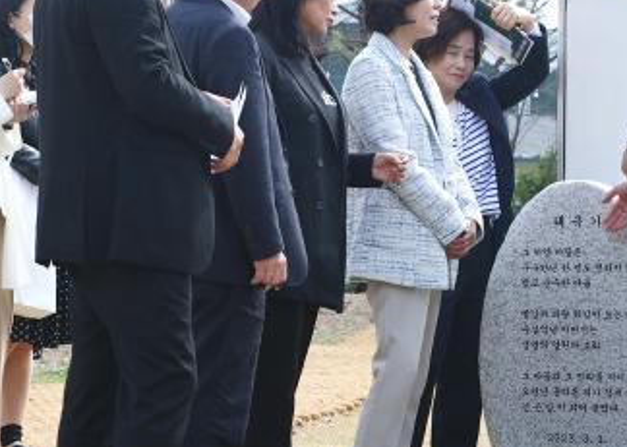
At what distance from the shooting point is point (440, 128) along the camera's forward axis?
21.4ft

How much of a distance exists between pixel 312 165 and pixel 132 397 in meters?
1.49

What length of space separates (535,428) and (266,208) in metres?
1.88

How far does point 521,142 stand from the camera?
32923mm

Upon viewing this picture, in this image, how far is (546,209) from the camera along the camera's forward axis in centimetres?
674

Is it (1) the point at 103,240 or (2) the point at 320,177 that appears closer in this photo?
(1) the point at 103,240

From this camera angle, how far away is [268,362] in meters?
6.06

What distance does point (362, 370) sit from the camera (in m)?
13.9

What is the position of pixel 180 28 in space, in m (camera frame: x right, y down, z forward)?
(-0.35, -0.52, 5.30)

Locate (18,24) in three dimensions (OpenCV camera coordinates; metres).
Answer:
(-1.17, -0.79, 7.95)

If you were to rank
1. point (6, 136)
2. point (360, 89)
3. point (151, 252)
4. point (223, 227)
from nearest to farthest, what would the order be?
point (151, 252)
point (223, 227)
point (360, 89)
point (6, 136)

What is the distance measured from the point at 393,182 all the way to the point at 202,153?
5.45ft

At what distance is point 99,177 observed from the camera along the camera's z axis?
181 inches

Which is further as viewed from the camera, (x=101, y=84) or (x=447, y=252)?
(x=447, y=252)

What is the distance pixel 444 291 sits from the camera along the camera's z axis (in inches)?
262

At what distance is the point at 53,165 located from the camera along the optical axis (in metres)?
4.68

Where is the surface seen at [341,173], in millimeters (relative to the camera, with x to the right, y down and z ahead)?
(85, -152, 6046)

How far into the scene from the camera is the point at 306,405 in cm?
1098

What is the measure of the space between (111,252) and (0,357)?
3.07m

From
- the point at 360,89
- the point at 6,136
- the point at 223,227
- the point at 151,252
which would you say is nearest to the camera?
the point at 151,252

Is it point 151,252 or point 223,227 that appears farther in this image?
point 223,227

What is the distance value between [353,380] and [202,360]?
297 inches

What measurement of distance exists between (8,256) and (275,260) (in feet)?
8.07
